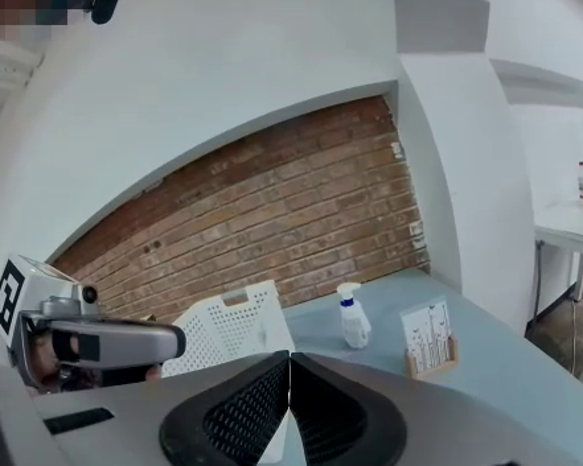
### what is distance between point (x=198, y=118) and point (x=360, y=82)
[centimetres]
51.4 cm

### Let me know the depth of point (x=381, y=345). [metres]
0.407 m

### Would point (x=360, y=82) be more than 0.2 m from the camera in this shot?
Yes

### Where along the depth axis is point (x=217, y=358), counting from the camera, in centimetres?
48.3 cm

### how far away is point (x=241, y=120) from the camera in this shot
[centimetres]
56.9 cm

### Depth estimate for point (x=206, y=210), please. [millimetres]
750 mm

